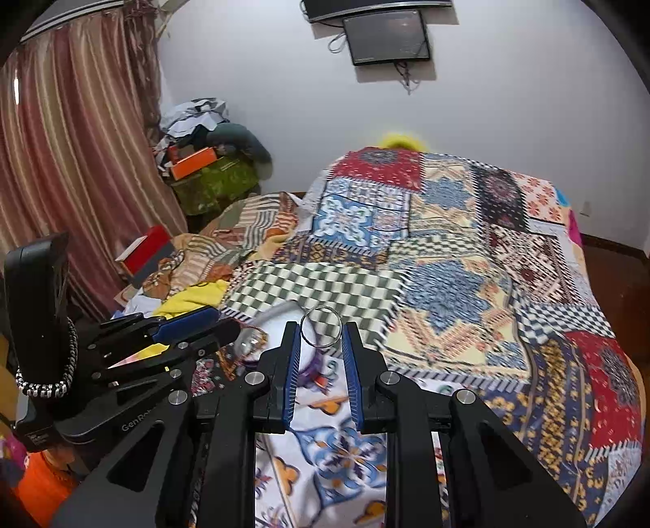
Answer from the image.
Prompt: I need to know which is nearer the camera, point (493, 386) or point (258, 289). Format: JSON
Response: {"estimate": "point (493, 386)"}

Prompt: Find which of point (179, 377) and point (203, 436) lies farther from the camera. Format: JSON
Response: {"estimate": "point (179, 377)"}

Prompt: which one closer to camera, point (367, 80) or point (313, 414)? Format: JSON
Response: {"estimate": "point (313, 414)"}

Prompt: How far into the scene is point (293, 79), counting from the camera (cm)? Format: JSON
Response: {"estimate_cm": 114.2}

